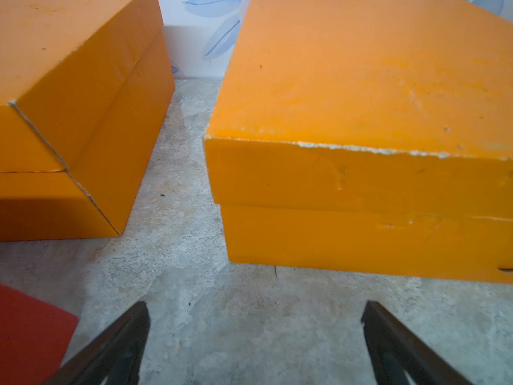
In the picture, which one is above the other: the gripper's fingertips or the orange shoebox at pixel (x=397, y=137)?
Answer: the orange shoebox at pixel (x=397, y=137)
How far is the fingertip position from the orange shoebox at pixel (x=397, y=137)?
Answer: 0.09m
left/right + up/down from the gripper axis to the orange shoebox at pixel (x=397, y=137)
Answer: 0.06m right and 0.06m up
